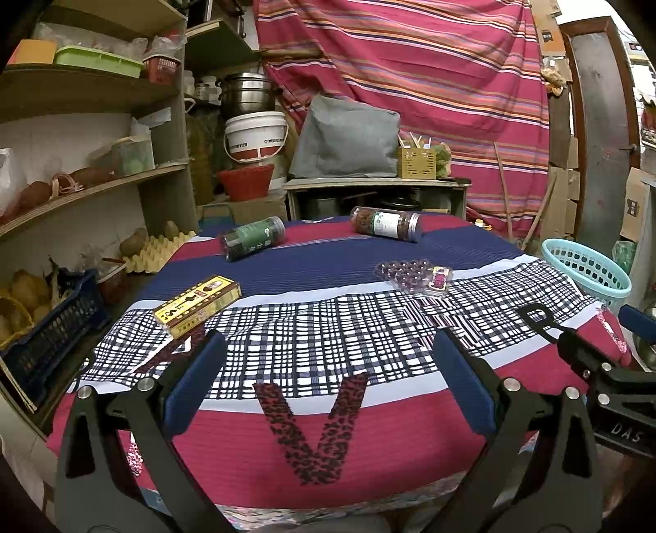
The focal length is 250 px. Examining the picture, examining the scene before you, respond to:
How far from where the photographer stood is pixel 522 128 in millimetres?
1136

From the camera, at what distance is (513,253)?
388 mm

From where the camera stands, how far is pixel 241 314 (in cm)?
30.1

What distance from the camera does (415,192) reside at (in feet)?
3.62

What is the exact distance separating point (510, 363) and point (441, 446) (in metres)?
0.12

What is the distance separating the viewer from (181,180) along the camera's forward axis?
782 mm

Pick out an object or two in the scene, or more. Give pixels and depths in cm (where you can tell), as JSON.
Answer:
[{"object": "cloth-covered table", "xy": [328, 431], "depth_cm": 15.5}, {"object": "brown jar", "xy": [386, 224], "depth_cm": 49.0}, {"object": "green jar", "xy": [253, 244], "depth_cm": 47.0}, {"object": "clear blister tray", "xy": [414, 277]}, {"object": "white bucket", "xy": [255, 137], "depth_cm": 99.8}, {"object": "low cabinet", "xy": [377, 197], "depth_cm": 109.0}]

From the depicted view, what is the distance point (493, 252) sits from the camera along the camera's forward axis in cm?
40.4

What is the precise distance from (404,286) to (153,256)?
74.4cm

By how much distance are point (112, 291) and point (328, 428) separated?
620 millimetres

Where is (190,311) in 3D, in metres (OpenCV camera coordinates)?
(-0.169, 0.062, 0.276)

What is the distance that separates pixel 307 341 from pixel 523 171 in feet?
5.92

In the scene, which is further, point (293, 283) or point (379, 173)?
point (379, 173)

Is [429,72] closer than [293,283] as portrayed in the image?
No

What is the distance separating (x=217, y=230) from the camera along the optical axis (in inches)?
23.40

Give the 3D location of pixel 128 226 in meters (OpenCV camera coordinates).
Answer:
(-0.759, -0.130, 0.735)

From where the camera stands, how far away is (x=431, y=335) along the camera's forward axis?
24.1 centimetres

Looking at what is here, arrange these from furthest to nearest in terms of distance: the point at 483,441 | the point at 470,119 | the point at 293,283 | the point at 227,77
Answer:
1. the point at 470,119
2. the point at 227,77
3. the point at 293,283
4. the point at 483,441
